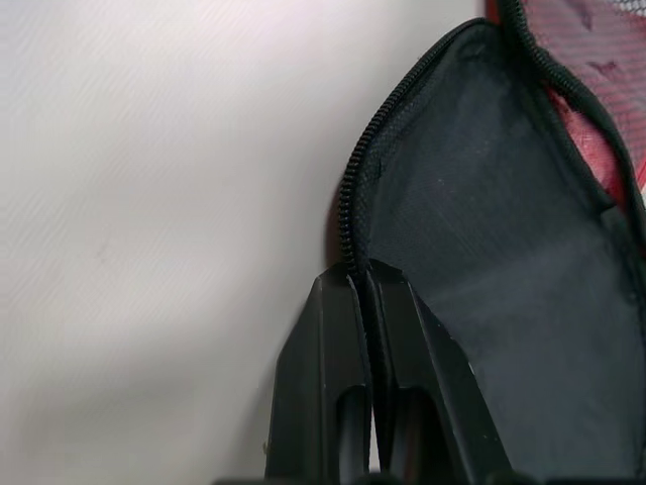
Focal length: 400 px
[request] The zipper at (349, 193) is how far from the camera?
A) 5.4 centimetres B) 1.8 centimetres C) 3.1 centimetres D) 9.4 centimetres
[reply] D
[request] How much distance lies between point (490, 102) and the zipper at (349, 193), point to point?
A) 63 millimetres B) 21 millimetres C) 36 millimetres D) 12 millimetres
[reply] A
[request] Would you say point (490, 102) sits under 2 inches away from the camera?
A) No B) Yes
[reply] A
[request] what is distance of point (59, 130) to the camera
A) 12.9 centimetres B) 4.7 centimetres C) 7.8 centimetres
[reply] C
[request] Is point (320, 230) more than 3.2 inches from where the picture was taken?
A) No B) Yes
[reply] B
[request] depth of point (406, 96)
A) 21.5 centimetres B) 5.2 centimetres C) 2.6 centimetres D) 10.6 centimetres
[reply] D
